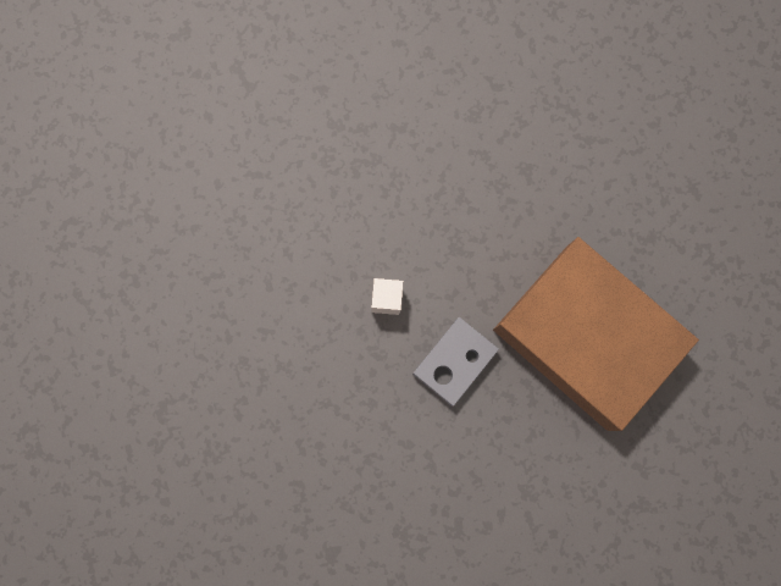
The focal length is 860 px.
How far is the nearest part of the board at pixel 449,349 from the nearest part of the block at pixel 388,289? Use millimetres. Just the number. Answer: 47
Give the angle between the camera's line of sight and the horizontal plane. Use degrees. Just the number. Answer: 81
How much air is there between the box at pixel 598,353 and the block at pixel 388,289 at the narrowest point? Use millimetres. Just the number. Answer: 94
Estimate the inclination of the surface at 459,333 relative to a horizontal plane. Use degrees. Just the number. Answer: 0
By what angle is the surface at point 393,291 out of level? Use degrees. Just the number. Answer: 0
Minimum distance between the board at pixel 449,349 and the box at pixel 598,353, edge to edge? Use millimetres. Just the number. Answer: 12
